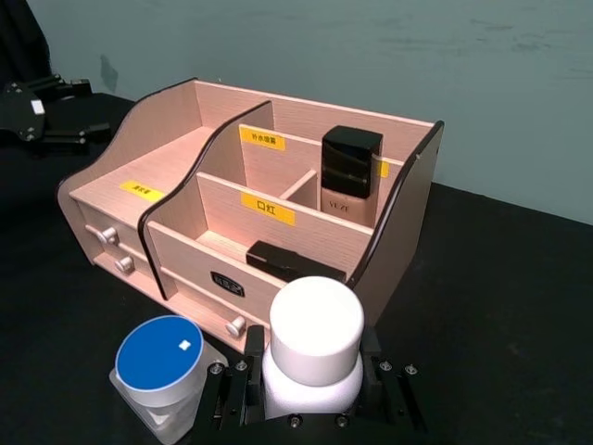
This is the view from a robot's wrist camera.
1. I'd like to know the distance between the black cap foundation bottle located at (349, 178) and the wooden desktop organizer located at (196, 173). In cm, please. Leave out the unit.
12.8
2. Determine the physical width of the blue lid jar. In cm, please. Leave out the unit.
5.2
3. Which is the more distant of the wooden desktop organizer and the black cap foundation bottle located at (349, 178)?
wooden desktop organizer
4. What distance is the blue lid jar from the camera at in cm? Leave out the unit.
22.0
